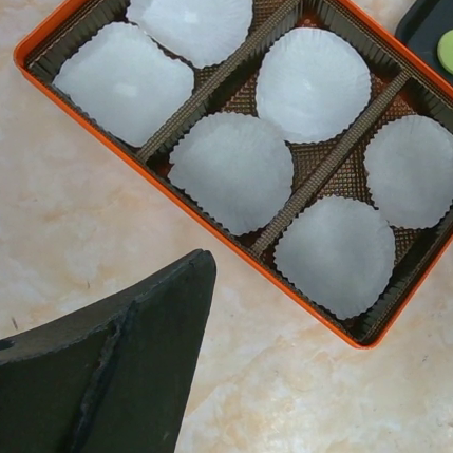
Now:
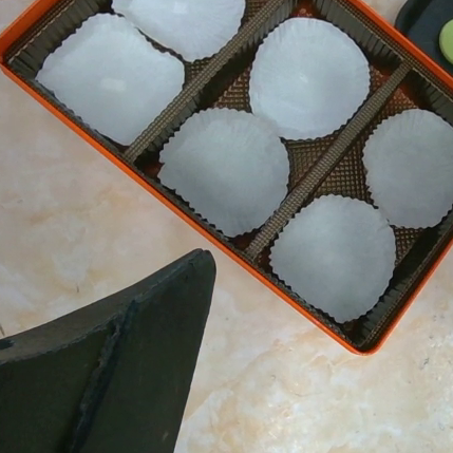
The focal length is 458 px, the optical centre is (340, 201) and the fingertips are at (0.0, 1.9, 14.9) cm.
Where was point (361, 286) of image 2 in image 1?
[362, 285]
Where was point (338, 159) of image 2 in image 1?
[340, 162]
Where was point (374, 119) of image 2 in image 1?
[375, 124]
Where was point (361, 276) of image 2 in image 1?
[362, 274]
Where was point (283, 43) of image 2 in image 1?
[288, 52]
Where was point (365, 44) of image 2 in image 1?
[367, 53]
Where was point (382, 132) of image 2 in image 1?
[383, 136]
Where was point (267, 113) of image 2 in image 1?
[273, 117]
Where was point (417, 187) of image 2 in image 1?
[416, 189]
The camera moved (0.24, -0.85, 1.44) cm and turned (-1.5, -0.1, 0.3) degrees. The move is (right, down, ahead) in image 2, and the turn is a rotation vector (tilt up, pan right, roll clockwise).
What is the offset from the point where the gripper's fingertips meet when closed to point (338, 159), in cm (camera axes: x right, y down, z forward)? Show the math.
Match in image 1: (340, 162)
Lens distortion: small
With the camera's turn undone = (340, 162) rotated by (1.5, 0.1, -0.3) degrees = (341, 150)
Parallax in y = 150 - 159 = -9 px, too small to triangulate
Depth ≈ 35.0 cm
Right of the camera = (x - centre x) · depth / focal length = (338 - 340) · 35.0 / 458 = -0.2 cm
Down from the camera = (y - centre y) · depth / focal length = (159 - 201) · 35.0 / 458 = -3.2 cm
Offset = (right, down, depth) - fingertips = (-0.2, -3.2, 35.0) - (0.0, 1.9, 14.9) = (-0.2, -5.1, 20.1) cm
If I closed now, would that point be between the fingertips? no
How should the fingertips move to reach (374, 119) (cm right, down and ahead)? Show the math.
Match in image 1: (375, 124)
Lens distortion: small
With the camera's turn undone = (375, 124) rotated by (1.5, 0.1, -0.3) degrees = (376, 111)
Parallax in y = 111 - 119 = -8 px, too small to triangulate
Depth ≈ 36.8 cm
Right of the camera = (x - centre x) · depth / focal length = (374 - 340) · 36.8 / 458 = 2.7 cm
Down from the camera = (y - centre y) · depth / focal length = (119 - 201) · 36.8 / 458 = -6.6 cm
Offset = (right, down, depth) - fingertips = (2.7, -6.6, 36.8) - (0.0, 1.9, 14.9) = (2.7, -8.5, 21.9) cm
If I closed now, would that point be between the fingertips? no
